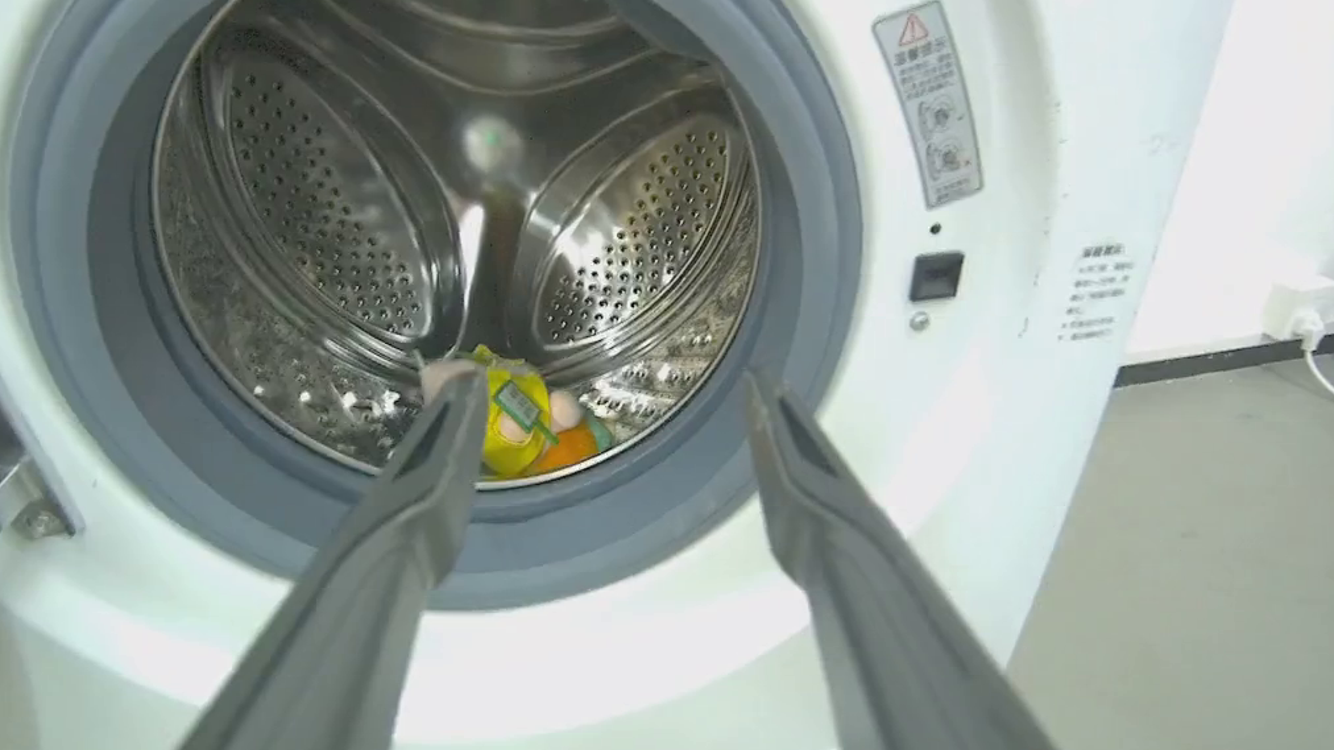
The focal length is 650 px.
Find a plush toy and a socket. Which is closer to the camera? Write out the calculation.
Plush toy: pixel (547, 432), depth: about 48.5 cm
Socket: pixel (1303, 291), depth: about 93.9 cm
Compare the depths: 48.5 < 93.9
Answer: plush toy
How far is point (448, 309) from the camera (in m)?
0.67
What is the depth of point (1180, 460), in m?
0.85
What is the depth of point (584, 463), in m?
0.42
